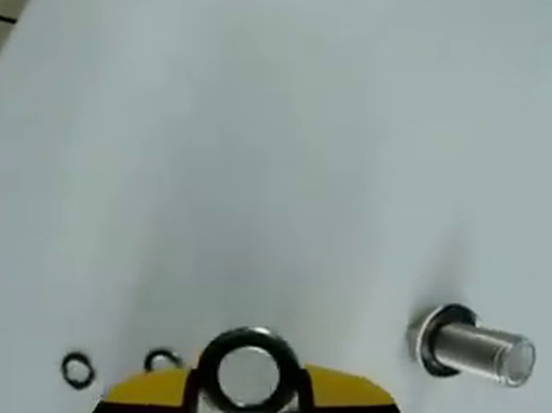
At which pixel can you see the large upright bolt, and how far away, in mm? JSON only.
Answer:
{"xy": [474, 351], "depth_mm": 118}

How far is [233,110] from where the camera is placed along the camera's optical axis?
17.6cm

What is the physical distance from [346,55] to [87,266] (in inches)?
6.59

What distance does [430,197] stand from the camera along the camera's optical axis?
17.6 centimetres

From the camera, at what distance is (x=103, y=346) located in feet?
0.499

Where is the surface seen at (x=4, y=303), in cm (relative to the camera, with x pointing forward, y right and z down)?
(15.0, -13.6, 5.0)

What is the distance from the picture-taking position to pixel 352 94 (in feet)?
0.597

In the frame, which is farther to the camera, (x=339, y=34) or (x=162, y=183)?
(x=339, y=34)

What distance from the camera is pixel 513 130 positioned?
0.188 m

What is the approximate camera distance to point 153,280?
159mm

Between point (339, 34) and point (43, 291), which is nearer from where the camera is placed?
point (43, 291)

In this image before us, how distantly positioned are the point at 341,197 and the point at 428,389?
10.5 cm

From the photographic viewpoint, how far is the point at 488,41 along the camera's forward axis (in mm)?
198

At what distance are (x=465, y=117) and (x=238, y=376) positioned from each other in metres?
0.176

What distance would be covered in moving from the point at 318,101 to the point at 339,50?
0.113 feet

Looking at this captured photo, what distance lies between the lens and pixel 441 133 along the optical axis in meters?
0.183

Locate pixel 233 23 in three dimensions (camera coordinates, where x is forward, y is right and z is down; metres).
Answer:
(0.185, -0.021, -0.098)

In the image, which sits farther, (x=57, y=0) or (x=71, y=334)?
(x=57, y=0)
